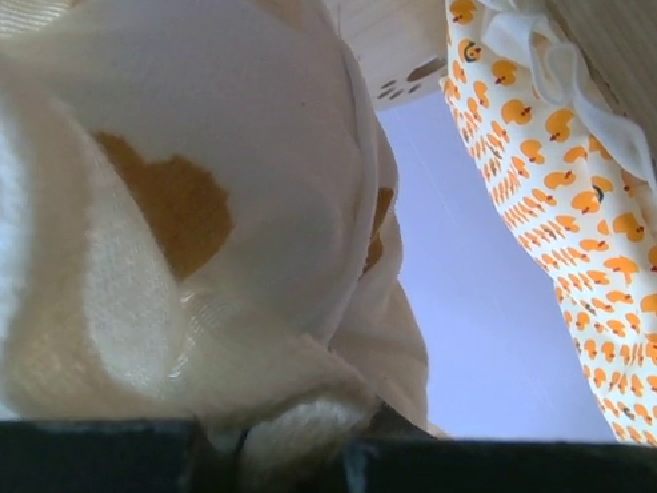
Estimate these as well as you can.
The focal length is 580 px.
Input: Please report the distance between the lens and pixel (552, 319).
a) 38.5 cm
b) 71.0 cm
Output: b
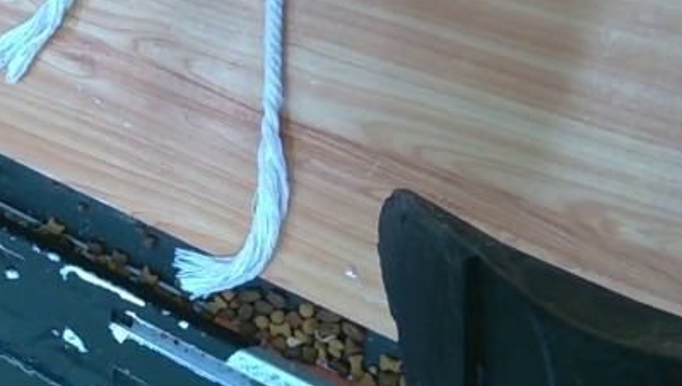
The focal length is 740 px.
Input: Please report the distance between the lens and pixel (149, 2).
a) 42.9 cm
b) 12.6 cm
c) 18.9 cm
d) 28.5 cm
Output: d
